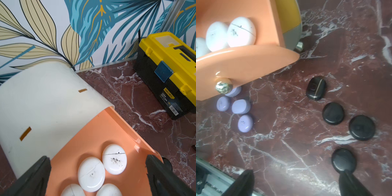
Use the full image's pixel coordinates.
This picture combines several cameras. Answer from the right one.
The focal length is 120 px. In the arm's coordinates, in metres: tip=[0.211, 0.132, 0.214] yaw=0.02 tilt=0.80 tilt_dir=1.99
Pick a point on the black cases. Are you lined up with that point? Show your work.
Black cases: pixel (333, 113)
Where the gripper would land if lowered vertically: (329, 152)
Offset right in the image ≈ 0.015 m
Offset up in the image ≈ 0.080 m
Image right, in the arm's axes = (cos(yaw), sin(yaw)) = (cos(0.02), sin(0.02)) = (1.000, 0.020)
Image up, in the arm's axes = (-sin(yaw), cos(yaw)) = (-0.020, 1.000)
Move = offset right · image right + offset up · image up = 0.015 · (1.000, 0.020) + 0.080 · (-0.020, 1.000) = (0.013, 0.080) m
New position = tip + move = (0.211, 0.132) + (0.013, 0.080) = (0.224, 0.212) m
Length of the move = √(0.013² + 0.080²) = 0.081 m
Lined up (within 0.02 m)? 0.081 ≥ 0.02, so no
